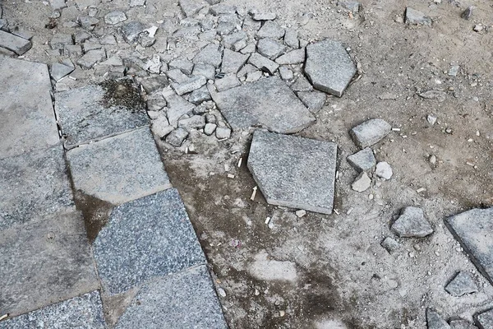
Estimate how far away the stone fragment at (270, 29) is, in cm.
462.5
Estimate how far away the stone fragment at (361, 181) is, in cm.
346.7
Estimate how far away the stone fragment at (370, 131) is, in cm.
376.8
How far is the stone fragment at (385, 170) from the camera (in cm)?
354.7
